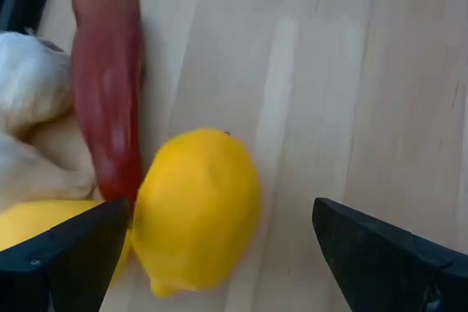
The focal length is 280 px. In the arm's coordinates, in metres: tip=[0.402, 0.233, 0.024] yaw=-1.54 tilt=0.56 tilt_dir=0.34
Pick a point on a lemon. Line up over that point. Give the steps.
Lemon: pixel (196, 208)
Going straight down, the gripper lands at: (224, 207)
Gap right in the image: about -0.008 m
Gap up in the image: about 0.000 m
Image right, in the arm's axes = (cos(yaw), sin(yaw)) = (cos(-1.54), sin(-1.54)) = (0.031, -1.000)
Image up, in the arm's axes = (-sin(yaw), cos(yaw)) = (1.000, 0.031)
Move = gap right * image right + gap up * image up = -0.008 * (0.031, -1.000) + 0.000 * (1.000, 0.031) = (0.000, 0.008) m
New position = tip + move = (0.402, 0.233) + (0.000, 0.008) = (0.402, 0.241) m
Length of the move = sqrt(0.000^2 + 0.008^2) = 0.008 m
Lined up before moving (within 0.02 m)? 0.008 < 0.02, so yes
